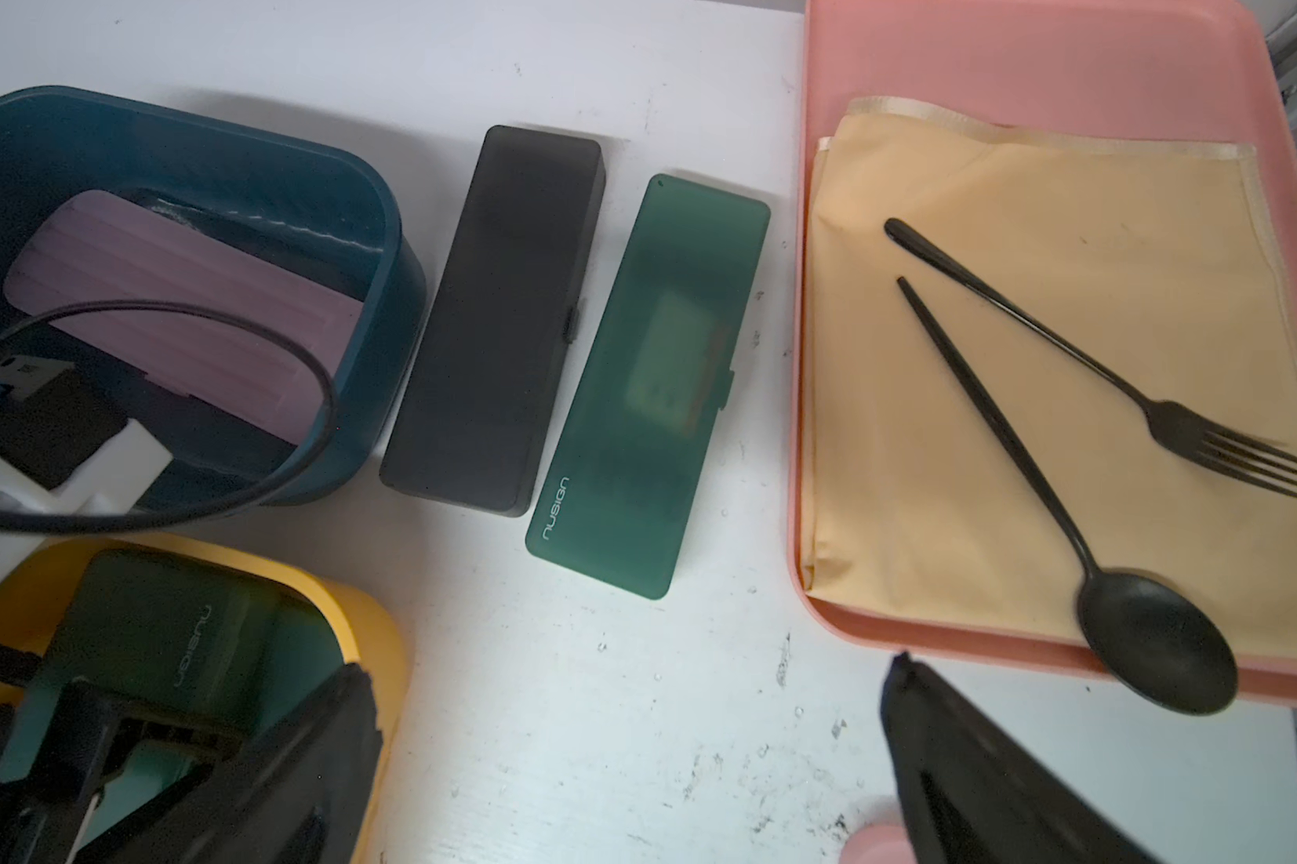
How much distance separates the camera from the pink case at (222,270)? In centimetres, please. 28 centimetres.
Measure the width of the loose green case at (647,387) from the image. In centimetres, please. 7 centimetres
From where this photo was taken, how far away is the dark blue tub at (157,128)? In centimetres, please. The camera is 27 centimetres from the dark blue tub at (157,128).
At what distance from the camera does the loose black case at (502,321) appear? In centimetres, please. It's roughly 27 centimetres from the lens.
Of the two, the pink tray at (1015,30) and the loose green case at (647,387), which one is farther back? It would be the pink tray.
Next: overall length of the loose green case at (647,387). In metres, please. Roughly 0.20 metres.
